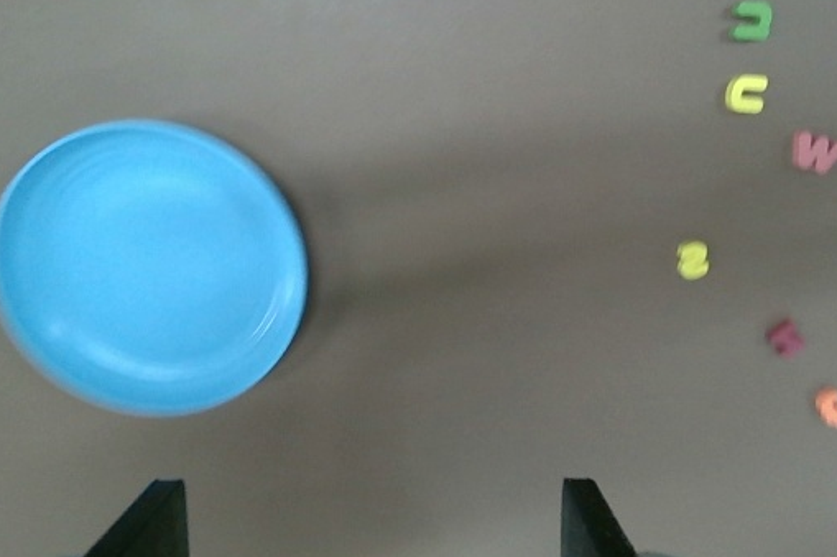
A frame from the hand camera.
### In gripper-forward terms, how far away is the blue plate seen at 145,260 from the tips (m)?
The forward distance from the fingertips along the tool axis to the blue plate seen at 145,260 is 0.262 m.

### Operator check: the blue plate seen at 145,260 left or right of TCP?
To reach the blue plate seen at 145,260, the hand has to go left.

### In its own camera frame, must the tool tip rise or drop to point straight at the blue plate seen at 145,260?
Going by the hand-eye camera, the hand must shift toward the blue plate seen at 145,260 up.

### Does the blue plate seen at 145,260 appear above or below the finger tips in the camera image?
In the camera image, the blue plate seen at 145,260 is above the finger tips.

